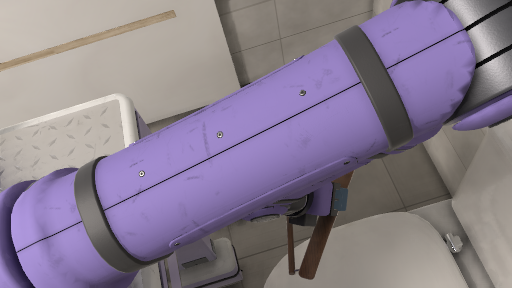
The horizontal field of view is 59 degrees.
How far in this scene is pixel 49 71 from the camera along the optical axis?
1502mm

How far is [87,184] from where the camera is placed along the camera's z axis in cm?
28.9

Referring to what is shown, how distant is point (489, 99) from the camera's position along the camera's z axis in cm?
24.8

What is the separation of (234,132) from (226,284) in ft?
4.111

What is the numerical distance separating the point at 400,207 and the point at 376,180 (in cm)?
12.5

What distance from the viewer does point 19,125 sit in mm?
731

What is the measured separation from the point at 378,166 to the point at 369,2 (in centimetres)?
61.2

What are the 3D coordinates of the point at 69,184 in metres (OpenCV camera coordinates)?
(-0.122, 0.027, 0.298)

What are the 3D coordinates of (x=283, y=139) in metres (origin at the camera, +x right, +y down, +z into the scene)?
(0.016, -0.003, 0.266)

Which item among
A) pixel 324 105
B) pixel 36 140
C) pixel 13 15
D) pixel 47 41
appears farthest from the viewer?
pixel 47 41

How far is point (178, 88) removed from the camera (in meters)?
1.737

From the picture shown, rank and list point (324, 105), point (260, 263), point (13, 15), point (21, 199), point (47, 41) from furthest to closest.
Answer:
point (260, 263) → point (47, 41) → point (13, 15) → point (21, 199) → point (324, 105)

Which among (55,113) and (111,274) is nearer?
(111,274)

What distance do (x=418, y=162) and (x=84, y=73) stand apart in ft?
3.941

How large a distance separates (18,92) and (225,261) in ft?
2.977

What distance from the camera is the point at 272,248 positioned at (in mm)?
1542

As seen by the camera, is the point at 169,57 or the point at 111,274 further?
the point at 169,57

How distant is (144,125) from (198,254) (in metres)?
0.615

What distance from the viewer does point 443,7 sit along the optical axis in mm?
250

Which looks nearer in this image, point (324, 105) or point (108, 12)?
point (324, 105)

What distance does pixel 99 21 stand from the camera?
1.390m

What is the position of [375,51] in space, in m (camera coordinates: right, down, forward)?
(0.067, -0.052, 0.256)

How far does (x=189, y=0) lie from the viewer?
4.633 feet
